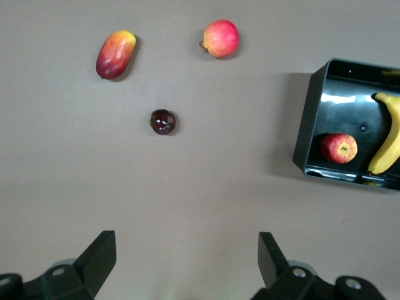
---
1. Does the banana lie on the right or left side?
Right.
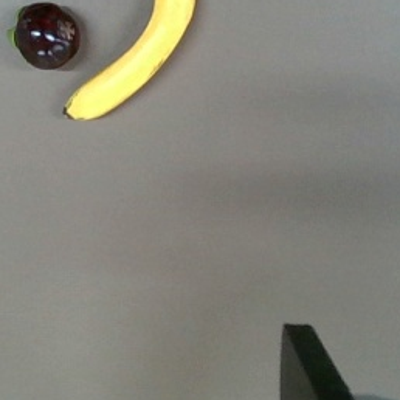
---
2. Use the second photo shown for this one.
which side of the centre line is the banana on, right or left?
Left.
